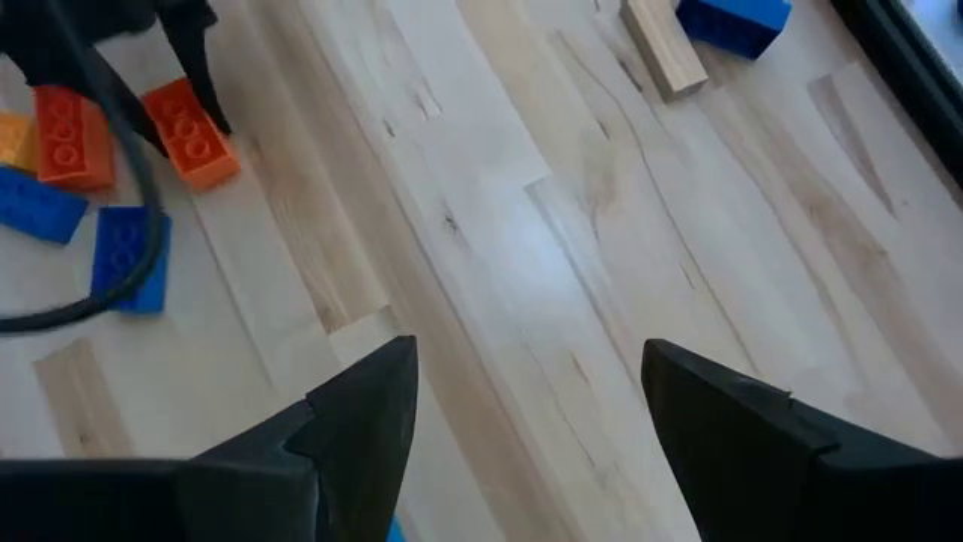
### Would shifting the gripper to the right, as the camera sees it, shrink its sideways misalignment with the orange block at 196,143?
Options: no | yes
no

### Would the claim 'the long blue block at 741,24 sits to the left of the orange block at 196,143 from the camera's view' be a mistake?
Options: no | yes
yes

### Where would the long blue block at 741,24 land, top or bottom, once the image is given a quarter-turn counterclockwise?
Options: bottom | top
top

